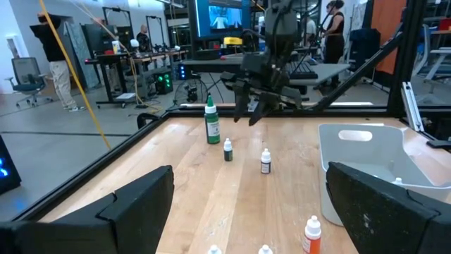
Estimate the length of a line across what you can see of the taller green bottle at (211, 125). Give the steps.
True size ≈ 11.9 cm
Edge pixels: (208, 95), (214, 143)
Apparent size = √((214 - 208)² + (143 - 95)²) = 48 px
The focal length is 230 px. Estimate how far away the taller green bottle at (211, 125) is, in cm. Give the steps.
Distance = focal length × true size / apparent size = 230 × 11.9 / 48 = 57.0 cm
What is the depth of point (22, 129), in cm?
341.2
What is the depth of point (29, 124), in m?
3.62
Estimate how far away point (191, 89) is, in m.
3.38
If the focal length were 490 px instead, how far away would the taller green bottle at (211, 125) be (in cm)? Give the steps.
Distance = focal length × true size / apparent size = 490 × 11.9 / 48 = 121.5 cm
